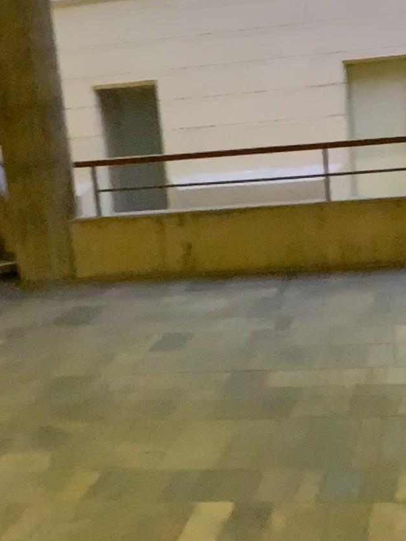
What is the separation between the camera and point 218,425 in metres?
4.41

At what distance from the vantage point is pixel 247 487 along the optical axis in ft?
12.2

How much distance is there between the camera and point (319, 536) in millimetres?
3275

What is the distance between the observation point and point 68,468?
13.4 feet
